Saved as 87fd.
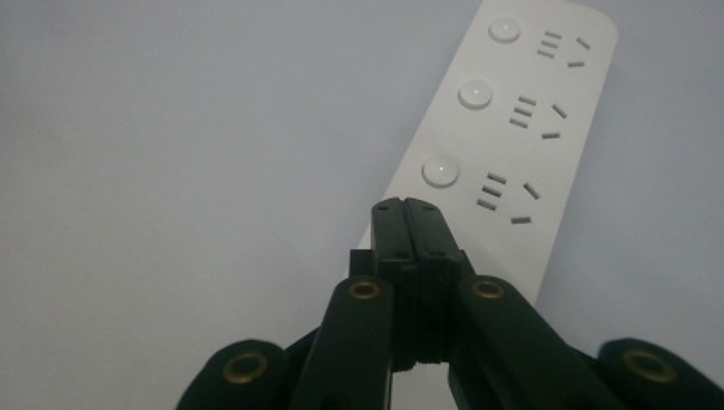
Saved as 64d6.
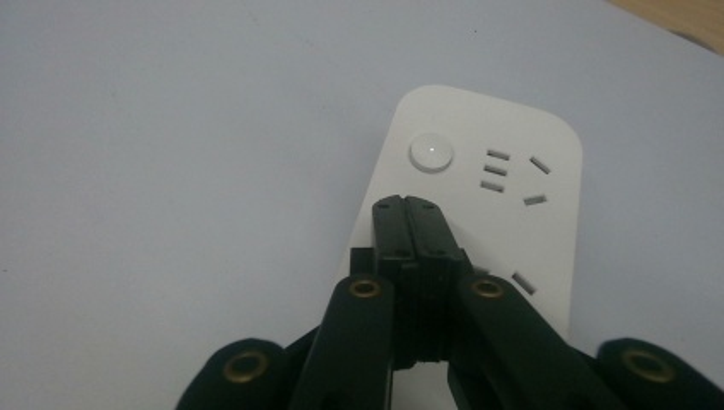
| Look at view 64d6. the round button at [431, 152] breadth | 1.5cm. |
